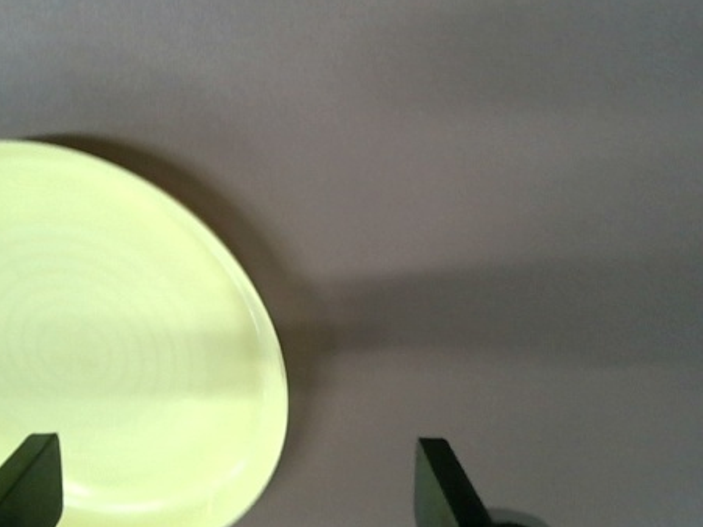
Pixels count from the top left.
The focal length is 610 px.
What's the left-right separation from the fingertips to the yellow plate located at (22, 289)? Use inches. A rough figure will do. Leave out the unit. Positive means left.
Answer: 4
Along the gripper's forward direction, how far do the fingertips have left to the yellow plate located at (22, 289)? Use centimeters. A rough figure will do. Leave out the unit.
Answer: 7
